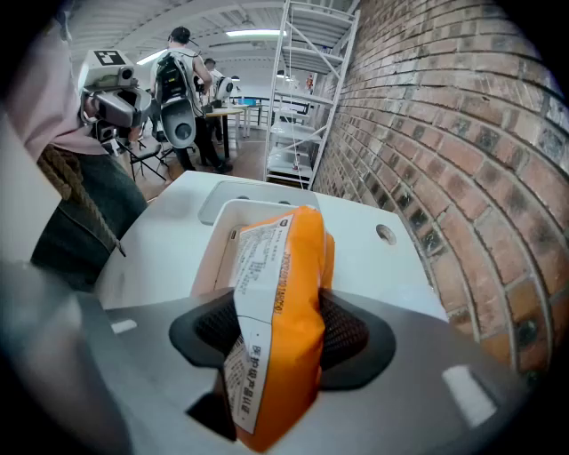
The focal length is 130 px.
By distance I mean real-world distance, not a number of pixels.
Operator: What's the distance between the spot at (226, 327) and the spot at (257, 321)?
Robot: They're about 0.022 m apart.
Operator: The spot at (238, 295) is less than 0.17 m from camera, true? True or false?
Robot: true
Operator: how far away is the spot at (223, 330) from the camera in this shot
Robot: Estimated at 0.064 m.
Operator: what is distance of the spot at (226, 327) to the camera
Robot: Depth: 0.067 m.
Operator: How far does the spot at (228, 308) lie from the point of view of this shot?
Robot: 0.068 m or so.
